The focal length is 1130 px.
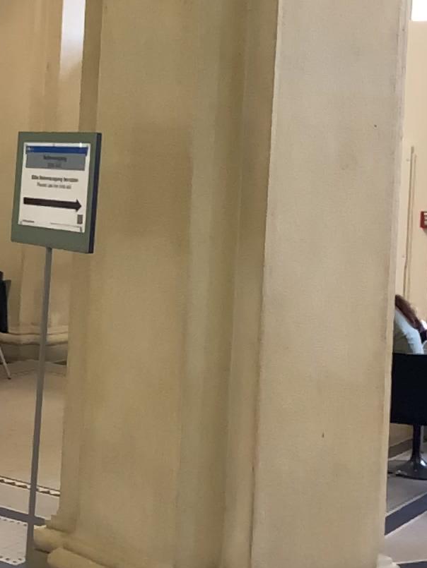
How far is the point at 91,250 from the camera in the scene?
13.6 ft

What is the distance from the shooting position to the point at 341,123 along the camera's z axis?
4.01 meters

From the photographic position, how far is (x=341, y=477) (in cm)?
418

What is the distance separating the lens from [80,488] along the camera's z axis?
14.2 feet

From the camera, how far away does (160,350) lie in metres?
4.12

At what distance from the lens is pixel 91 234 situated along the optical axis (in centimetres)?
407

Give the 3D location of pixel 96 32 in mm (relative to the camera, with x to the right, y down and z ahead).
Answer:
(-447, -969, 4278)

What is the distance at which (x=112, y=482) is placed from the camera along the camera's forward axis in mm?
4278

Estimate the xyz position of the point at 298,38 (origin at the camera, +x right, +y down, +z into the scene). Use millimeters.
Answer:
(292, -844, 3861)

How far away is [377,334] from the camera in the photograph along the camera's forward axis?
420 cm

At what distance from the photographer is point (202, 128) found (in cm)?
392
